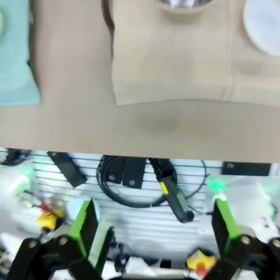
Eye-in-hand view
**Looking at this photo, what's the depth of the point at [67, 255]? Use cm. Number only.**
8.5

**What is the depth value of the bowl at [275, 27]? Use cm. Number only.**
28.1

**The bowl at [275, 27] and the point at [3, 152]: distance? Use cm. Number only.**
86.1

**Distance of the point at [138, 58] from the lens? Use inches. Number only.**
13.7

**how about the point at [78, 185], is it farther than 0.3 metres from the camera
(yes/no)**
yes

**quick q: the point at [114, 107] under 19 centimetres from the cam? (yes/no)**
no

